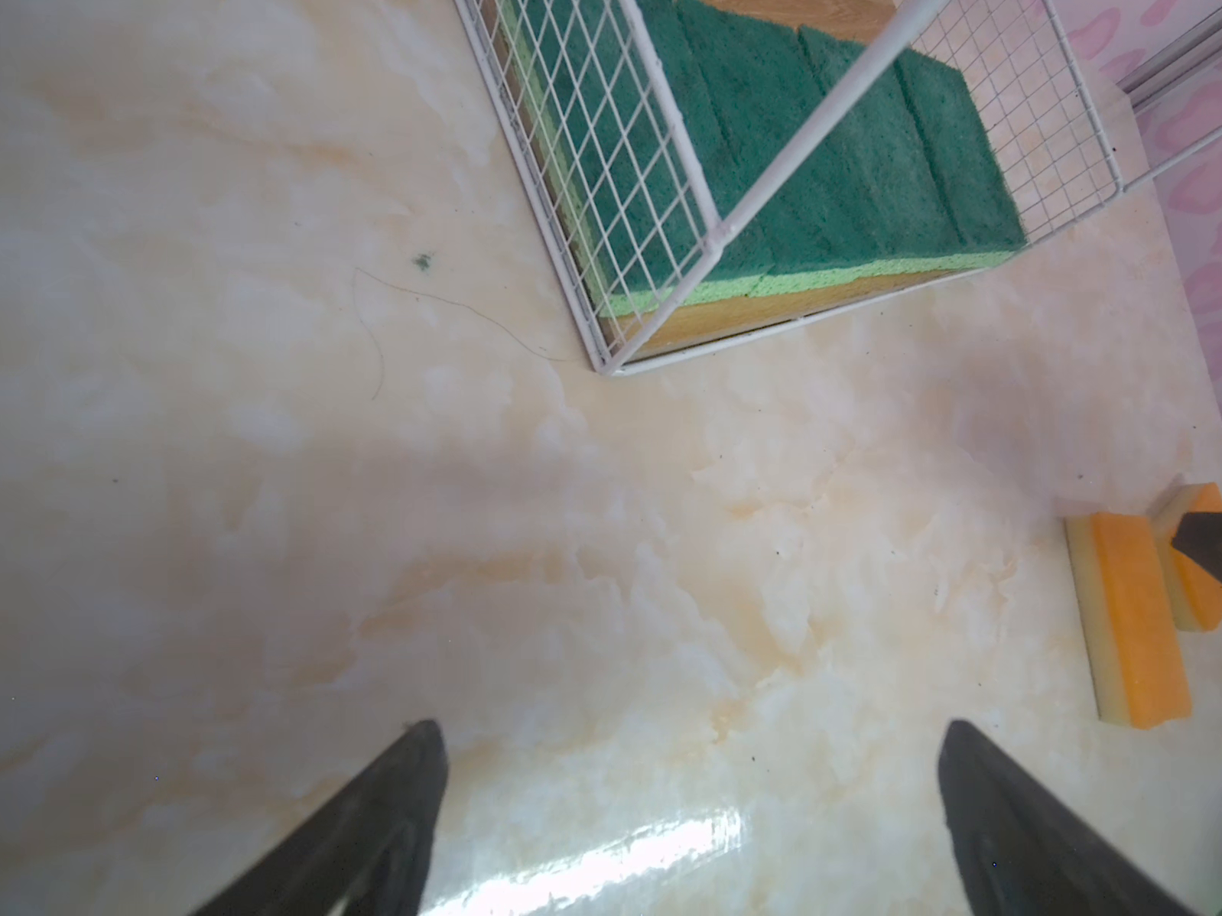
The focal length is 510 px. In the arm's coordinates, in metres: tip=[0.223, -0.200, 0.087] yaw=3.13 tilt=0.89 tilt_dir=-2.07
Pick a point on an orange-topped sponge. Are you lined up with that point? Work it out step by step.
Orange-topped sponge: pixel (1136, 662)
Where the gripper would land, going straight down: (553, 699)
Offset right in the picture ≈ 0.343 m
Offset up in the picture ≈ -0.003 m
Picture right, in the arm's axes = (cos(yaw), sin(yaw)) = (cos(3.13), sin(3.13)) = (-1.000, 0.012)
Picture up, in the arm's axes = (-sin(yaw), cos(yaw)) = (-0.012, -1.000)
Move = offset right · picture right + offset up · picture up = 0.343 · (-1.000, 0.012) + (-0.003) · (-0.012, -1.000) = (-0.343, 0.007) m
Goal = tip + move = (0.223, -0.200) + (-0.343, 0.007) = (-0.120, -0.193) m
Length of the move = √((-0.343)² + 0.007²) = 0.343 m
Lined up (within 0.02 m)? 0.343 ≥ 0.02, so no
